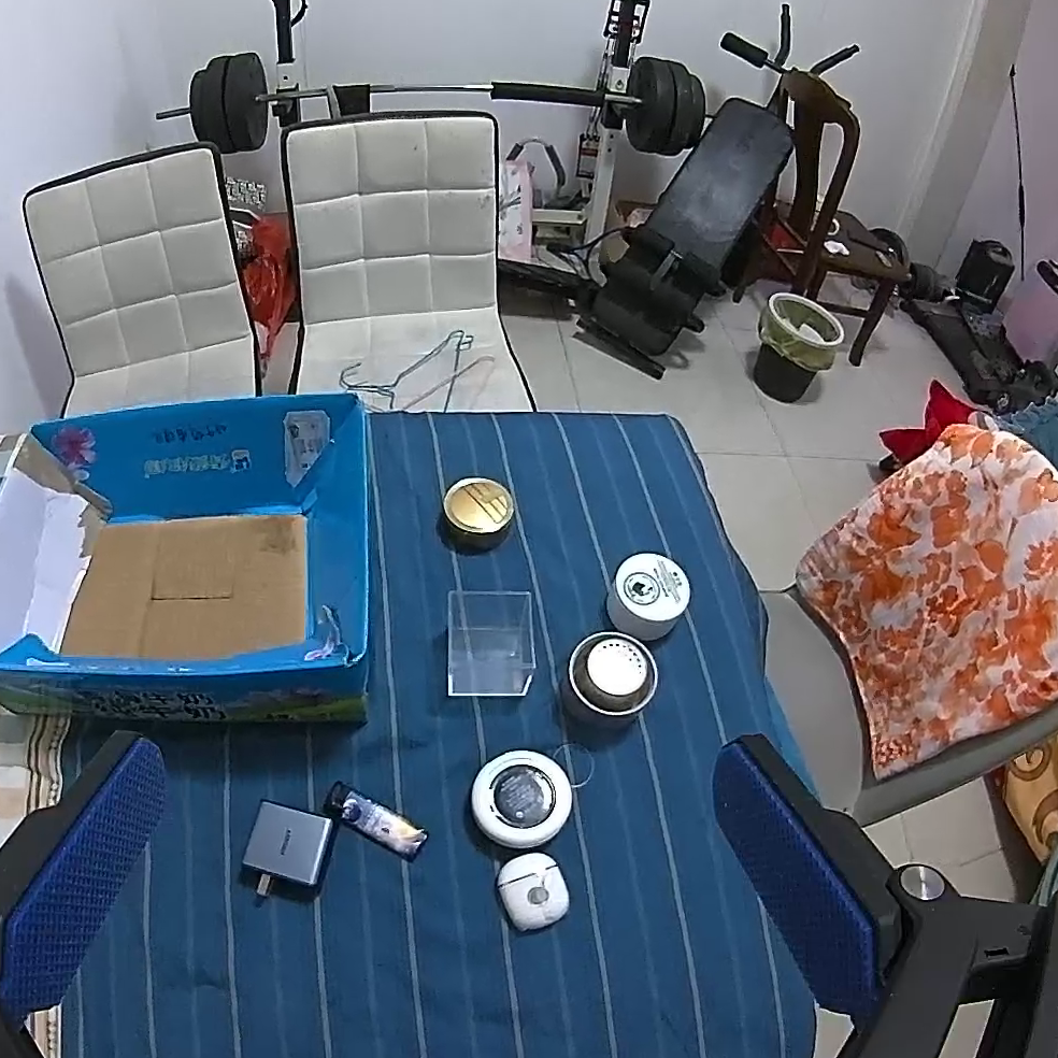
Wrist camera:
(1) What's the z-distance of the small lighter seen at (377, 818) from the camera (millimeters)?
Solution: Its depth is about 491 mm.
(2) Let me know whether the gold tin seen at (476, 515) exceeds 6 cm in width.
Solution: yes
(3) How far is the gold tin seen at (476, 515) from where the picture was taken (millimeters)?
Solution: Roughly 641 mm.
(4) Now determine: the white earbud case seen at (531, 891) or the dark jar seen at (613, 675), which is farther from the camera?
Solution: The dark jar, I'd say.
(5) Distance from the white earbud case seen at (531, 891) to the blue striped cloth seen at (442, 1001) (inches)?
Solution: Roughly 4.4 in in a straight line.
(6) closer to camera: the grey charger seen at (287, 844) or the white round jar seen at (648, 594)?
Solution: The grey charger is nearer the lens.
